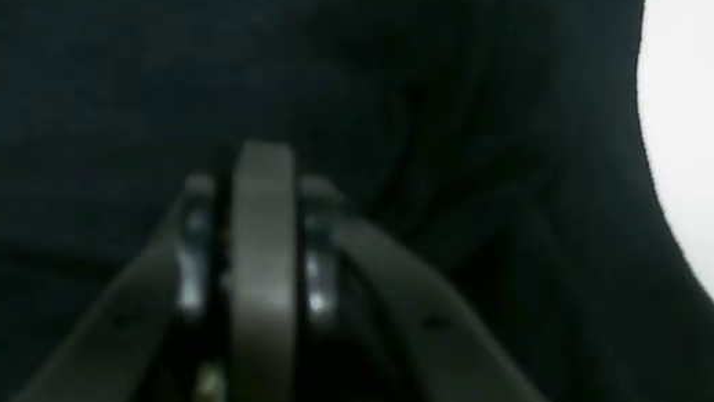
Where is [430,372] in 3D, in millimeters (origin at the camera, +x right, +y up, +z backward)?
(7, -18, -78)

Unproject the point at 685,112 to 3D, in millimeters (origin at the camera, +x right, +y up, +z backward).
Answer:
(79, 21, -197)

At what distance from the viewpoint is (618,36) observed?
0.648 ft

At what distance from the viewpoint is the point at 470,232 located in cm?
17.6

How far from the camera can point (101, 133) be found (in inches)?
7.31

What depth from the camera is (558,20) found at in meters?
0.20

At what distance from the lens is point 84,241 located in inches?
7.15

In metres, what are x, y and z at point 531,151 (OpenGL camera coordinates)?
(0.040, 0.011, -0.187)

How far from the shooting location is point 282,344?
0.09 metres

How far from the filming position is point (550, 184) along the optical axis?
0.612ft

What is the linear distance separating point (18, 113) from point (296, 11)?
0.07 meters

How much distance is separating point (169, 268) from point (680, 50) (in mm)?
153

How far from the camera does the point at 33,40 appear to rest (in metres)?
0.20

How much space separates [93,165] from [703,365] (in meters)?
0.16

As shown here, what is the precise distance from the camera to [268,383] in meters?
0.10

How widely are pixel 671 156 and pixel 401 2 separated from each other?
7.6 cm
